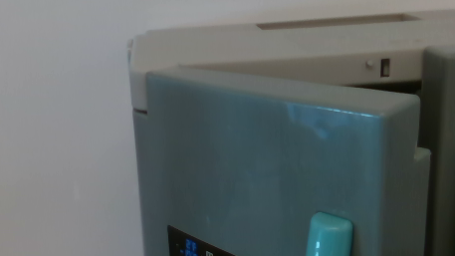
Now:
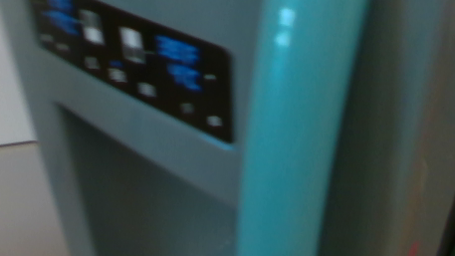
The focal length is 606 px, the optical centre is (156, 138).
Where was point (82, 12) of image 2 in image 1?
[207, 252]
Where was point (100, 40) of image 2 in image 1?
out of view
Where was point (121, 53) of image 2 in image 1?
out of view
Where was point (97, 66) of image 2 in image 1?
out of view
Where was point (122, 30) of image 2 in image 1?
out of view
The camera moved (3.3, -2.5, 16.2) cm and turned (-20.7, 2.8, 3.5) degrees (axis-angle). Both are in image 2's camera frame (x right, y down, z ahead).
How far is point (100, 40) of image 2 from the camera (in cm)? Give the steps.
In image 1: out of view, so can't triangulate
Depth ≈ 19.1 cm
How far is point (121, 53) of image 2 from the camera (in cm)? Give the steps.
In image 1: out of view, so can't triangulate
Depth ≈ 18.6 cm
